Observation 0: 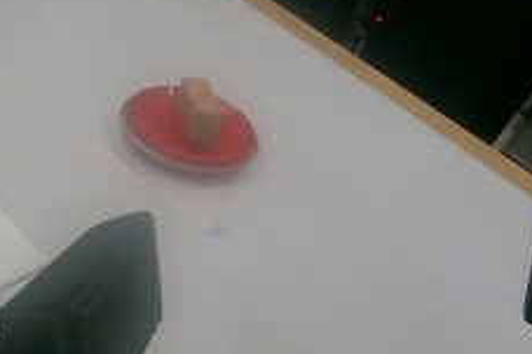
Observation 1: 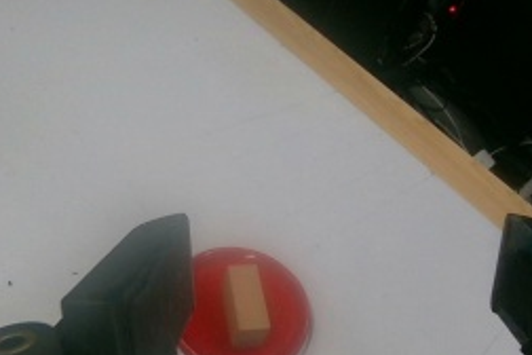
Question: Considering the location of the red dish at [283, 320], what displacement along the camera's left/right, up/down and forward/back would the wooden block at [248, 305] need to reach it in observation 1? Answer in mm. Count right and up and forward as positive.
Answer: 15, -12, 26

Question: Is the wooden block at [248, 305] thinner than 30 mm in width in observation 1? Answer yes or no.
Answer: yes

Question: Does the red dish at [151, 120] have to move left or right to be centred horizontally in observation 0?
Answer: right

